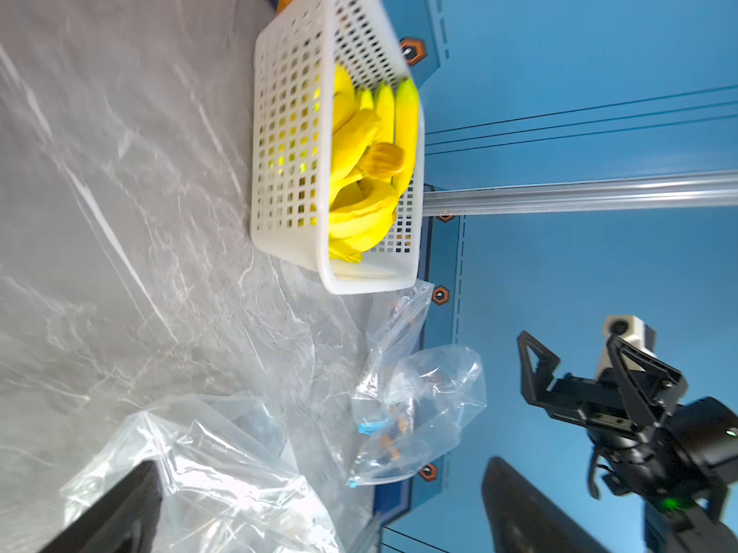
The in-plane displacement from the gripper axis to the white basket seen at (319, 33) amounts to 0.003 meters left and 0.138 meters up.
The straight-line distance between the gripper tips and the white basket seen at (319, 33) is 0.284 meters.
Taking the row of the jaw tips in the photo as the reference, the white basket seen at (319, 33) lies above it.
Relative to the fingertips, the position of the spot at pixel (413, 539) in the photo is lower.
